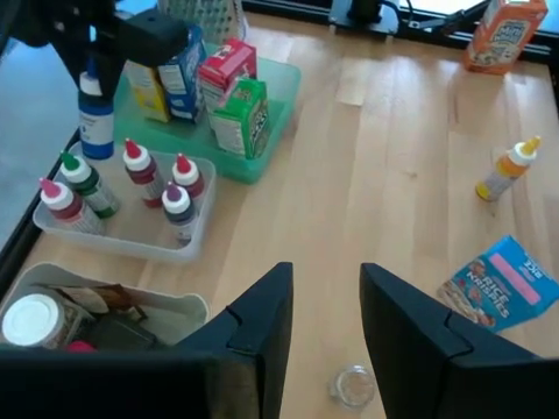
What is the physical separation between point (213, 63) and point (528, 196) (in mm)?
479

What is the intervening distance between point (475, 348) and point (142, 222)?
48.9 cm

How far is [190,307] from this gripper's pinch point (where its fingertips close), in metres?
0.335

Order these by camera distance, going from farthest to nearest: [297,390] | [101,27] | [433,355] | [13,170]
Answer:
[13,170]
[297,390]
[101,27]
[433,355]

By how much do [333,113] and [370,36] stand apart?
0.212 metres

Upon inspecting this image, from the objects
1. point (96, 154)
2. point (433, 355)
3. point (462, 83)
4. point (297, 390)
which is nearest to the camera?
point (433, 355)

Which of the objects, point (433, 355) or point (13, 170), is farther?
point (13, 170)

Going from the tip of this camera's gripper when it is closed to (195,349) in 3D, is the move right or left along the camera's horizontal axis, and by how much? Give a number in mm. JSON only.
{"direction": "left", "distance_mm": 26}

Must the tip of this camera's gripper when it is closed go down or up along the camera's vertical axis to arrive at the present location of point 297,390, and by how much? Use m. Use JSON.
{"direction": "down", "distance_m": 0.177}

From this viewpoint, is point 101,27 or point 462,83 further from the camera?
point 462,83

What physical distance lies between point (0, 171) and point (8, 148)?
117 mm

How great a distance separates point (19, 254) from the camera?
46.2 cm

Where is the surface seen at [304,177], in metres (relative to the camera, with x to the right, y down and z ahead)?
(0.036, -0.046, 0.543)

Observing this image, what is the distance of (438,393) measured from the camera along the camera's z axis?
5.9cm

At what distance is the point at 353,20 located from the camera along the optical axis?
2.257 feet

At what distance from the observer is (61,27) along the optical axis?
0.318 metres

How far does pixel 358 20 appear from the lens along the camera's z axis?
688 millimetres

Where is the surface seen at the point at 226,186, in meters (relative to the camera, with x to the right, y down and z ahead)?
(-0.074, -0.032, 0.531)

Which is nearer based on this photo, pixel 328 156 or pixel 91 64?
pixel 91 64

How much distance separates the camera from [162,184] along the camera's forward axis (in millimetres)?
484

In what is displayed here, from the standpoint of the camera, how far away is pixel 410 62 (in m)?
0.670

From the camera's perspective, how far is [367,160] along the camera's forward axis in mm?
561

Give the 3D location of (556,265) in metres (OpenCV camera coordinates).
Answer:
(0.369, 0.075, 0.487)

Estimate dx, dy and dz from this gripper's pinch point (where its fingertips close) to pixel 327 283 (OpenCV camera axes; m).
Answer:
(0.047, 0.072, 0.358)

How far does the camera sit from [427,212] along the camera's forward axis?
52.0 centimetres

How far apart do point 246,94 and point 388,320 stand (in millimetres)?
400

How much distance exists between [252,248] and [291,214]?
0.236ft
